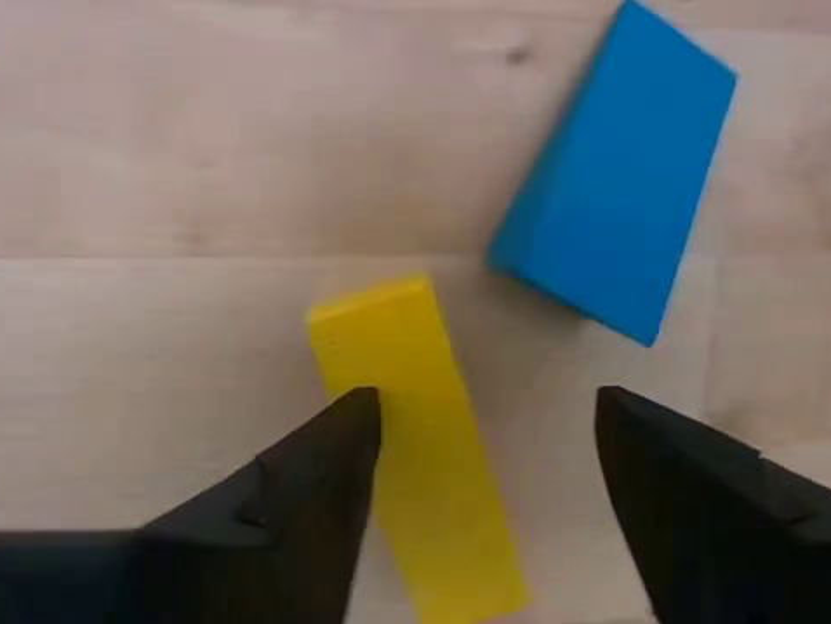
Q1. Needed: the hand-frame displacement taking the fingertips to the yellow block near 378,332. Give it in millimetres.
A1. 19 left, 17 up, 1 forward

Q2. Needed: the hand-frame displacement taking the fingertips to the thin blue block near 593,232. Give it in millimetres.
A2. 20 right, 35 up, 5 forward

